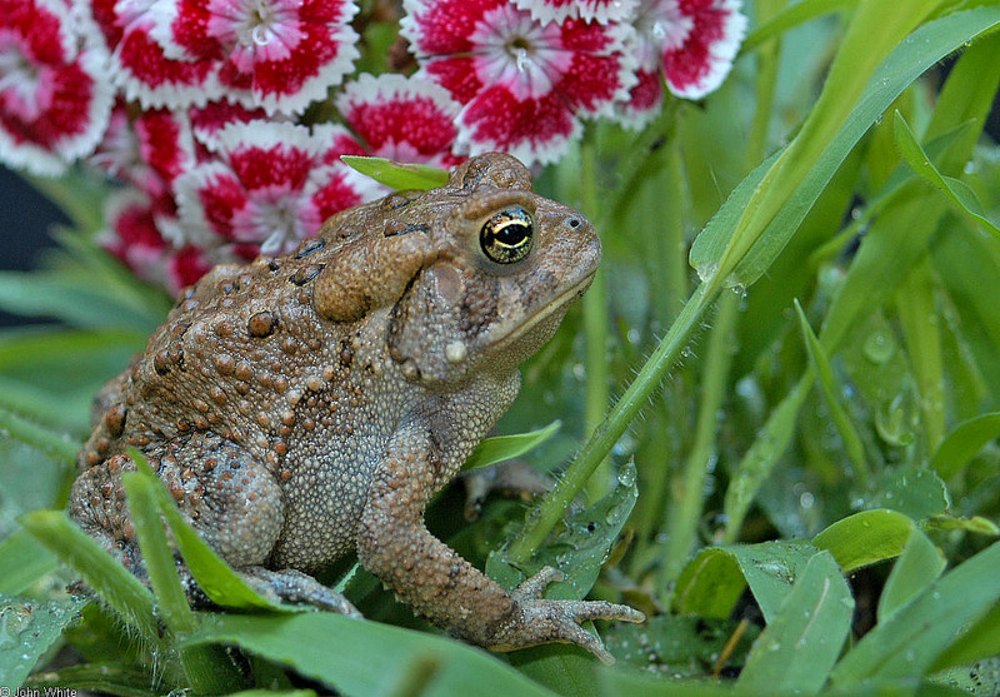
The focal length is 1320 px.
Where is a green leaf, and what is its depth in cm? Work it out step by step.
Pixel: (368, 655)
Endpoints: (203, 627), (550, 692)
Apparent span = sqrt((550 - 203)^2 + (692 - 627)^2) = 353 px
Actual span ≈ 3.6 cm
Depth = focal length * actual span / apparent span = 1320 * 3.6 / 353 = 13.5 cm
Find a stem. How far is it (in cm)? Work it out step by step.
Pixel: (595, 328)
Endpoints: (588, 138), (598, 498)
Apparent span = sqrt((598 - 588)^2 + (498 - 138)^2) = 360 px
Actual span ≈ 5.2 cm
Depth = focal length * actual span / apparent span = 1320 * 5.2 / 360 = 19.1 cm
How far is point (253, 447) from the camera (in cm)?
16.5
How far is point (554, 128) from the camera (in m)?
0.184
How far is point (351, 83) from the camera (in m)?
0.186
